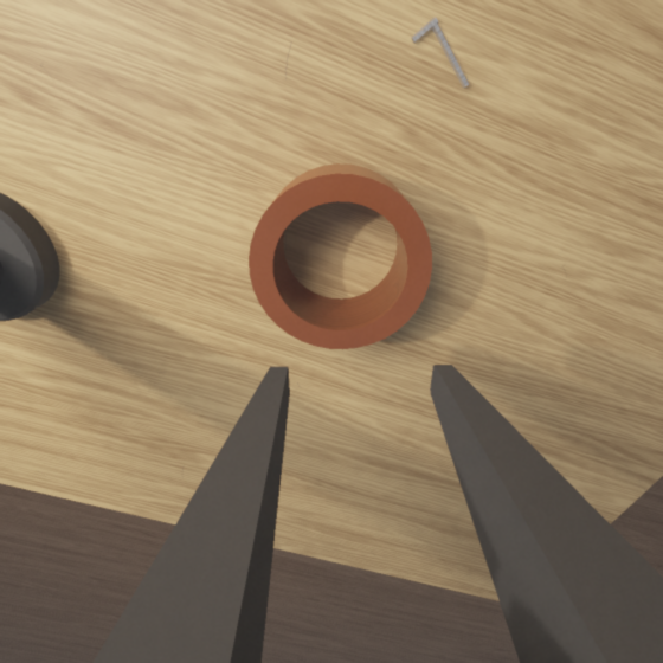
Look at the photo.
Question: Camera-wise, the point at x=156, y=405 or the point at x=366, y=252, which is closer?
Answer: Going with the point at x=366, y=252.

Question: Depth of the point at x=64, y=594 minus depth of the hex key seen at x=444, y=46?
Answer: The gap is 1370 mm.

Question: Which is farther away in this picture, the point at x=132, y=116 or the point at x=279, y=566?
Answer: The point at x=279, y=566 is further away.

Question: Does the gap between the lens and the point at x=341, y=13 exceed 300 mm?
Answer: No.

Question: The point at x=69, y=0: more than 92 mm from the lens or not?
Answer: Yes.

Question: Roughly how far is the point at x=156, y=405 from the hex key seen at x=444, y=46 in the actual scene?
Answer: Approximately 321 mm.

